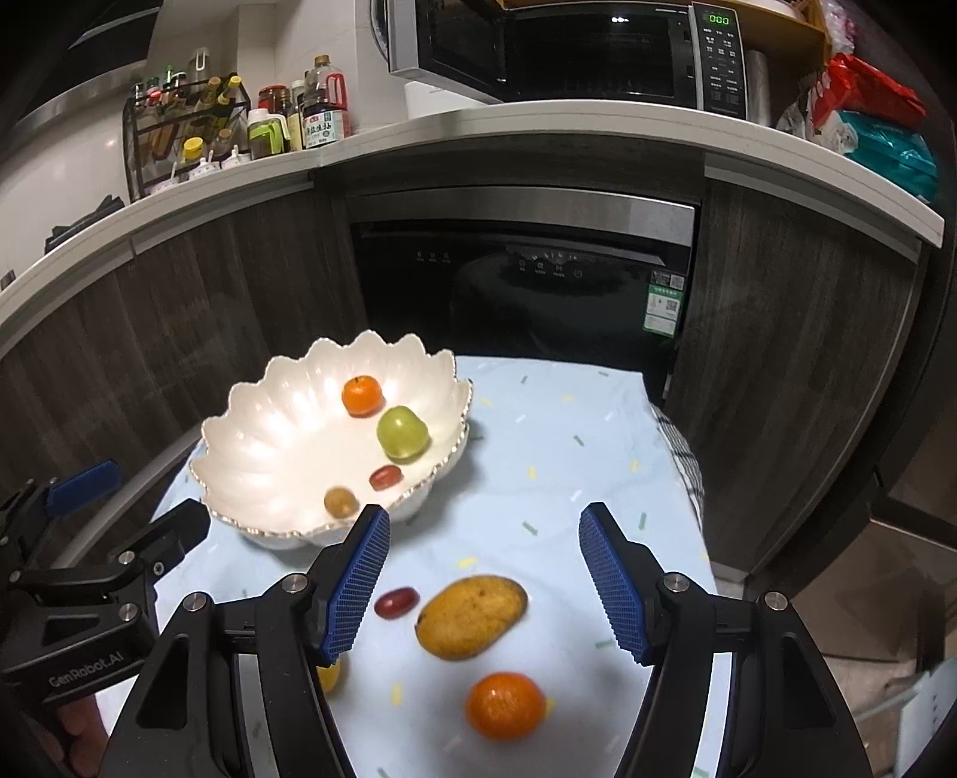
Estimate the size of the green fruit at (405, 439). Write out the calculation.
True size ≈ 4.9 cm
Edge pixels: (390, 408), (414, 456)
Size in the image = sqrt((414 - 390)^2 + (456 - 408)^2) = 54 px
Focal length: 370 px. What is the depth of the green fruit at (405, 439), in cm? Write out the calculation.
Distance = focal length * true size / size in the image = 370 * 4.9 / 54 = 33.6 cm
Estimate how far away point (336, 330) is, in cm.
72.4
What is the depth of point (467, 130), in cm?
37.3
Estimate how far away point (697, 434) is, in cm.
48.7
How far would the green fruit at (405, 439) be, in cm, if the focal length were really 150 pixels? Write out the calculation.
Distance = focal length * true size / size in the image = 150 * 4.9 / 54 = 13.6 cm
